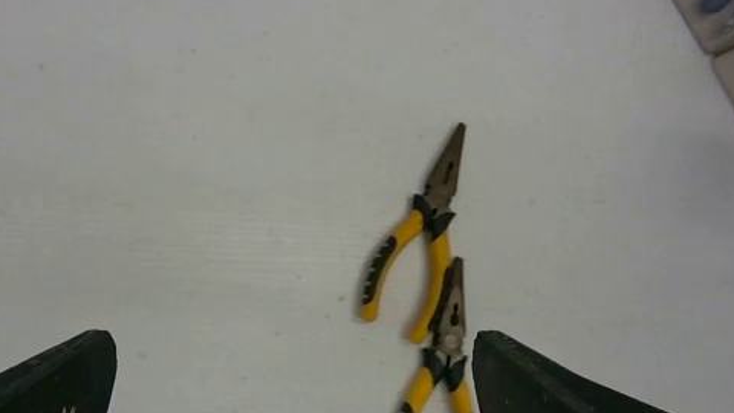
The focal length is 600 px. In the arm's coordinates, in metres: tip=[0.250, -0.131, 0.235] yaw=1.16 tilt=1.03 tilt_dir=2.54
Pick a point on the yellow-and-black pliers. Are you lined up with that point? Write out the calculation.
Yellow-and-black pliers: pixel (442, 360)
Where the gripper would land if lowered straight down: (193, 347)
Offset right in the picture ≈ 0.169 m
Offset up in the picture ≈ -0.009 m
Picture right, in the arm's axes = (cos(yaw), sin(yaw)) = (cos(1.16), sin(1.16)) = (0.399, 0.917)
Picture up, in the arm's axes = (-sin(yaw), cos(yaw)) = (-0.917, 0.399)
Move = offset right × picture right + offset up × picture up = 0.169 × (0.399, 0.917) + (-0.009) × (-0.917, 0.399) = (0.076, 0.151) m
Goal = tip + move = (0.250, -0.131) + (0.076, 0.151) = (0.326, 0.020) m
Length of the move = √(0.076² + 0.151²) = 0.169 m
Lined up (within 0.02 m)? 0.169 ≥ 0.02, so no
